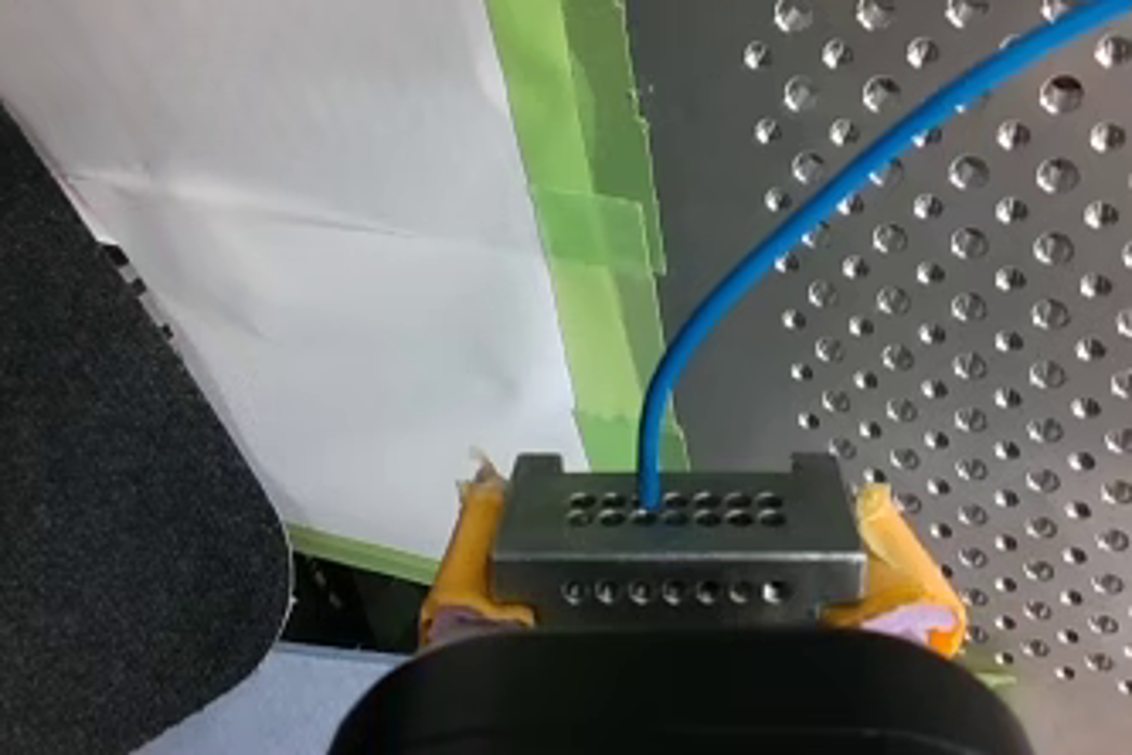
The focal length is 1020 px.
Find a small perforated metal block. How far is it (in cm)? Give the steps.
Location: (746, 556)
Edges: (498, 540), (858, 540)
Size in the image = 858 − 498 = 360 px
True size ≈ 4.0 cm
Depth = focal length × true size ÷ size in the image = 1020 × 4.0 ÷ 360 = 11.3 cm
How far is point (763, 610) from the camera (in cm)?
11.4
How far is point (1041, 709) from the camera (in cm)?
37.0
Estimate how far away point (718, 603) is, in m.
0.114
